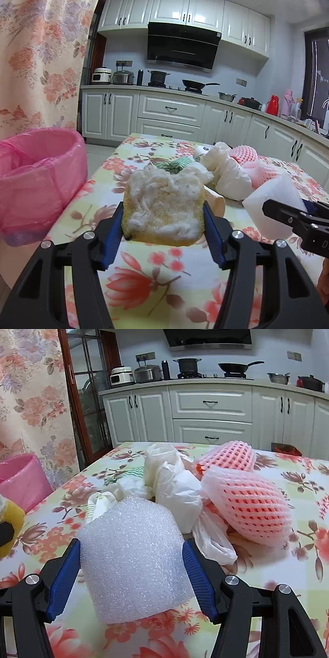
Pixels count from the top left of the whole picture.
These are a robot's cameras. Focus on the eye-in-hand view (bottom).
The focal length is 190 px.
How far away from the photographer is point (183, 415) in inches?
64.43

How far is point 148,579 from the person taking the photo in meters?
0.104

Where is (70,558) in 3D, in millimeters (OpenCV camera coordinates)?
(-51, 36, 91)

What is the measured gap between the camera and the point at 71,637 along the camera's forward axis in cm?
12.3

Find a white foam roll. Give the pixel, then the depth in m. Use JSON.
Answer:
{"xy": [134, 557], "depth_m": 0.109}

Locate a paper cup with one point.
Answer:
(100,503)

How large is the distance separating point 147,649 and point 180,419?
5.762 feet

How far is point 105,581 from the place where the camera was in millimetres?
103

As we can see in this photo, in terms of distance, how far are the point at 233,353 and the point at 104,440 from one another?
1.863m

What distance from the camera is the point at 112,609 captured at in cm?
9.7

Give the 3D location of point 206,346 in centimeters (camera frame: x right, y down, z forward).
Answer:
(53.3, -156.2, 157.8)

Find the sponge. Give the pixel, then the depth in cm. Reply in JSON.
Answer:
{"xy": [15, 513], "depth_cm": 12.9}

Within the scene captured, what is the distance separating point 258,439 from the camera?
4.853 ft

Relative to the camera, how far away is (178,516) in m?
0.211

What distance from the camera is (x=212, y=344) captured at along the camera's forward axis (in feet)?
5.012

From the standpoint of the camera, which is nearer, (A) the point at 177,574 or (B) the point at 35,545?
(A) the point at 177,574

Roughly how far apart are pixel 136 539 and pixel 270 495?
14.8 centimetres

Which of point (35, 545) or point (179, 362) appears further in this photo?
point (179, 362)

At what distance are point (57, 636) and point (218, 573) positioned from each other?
6.35 inches

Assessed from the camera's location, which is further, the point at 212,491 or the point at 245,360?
the point at 245,360
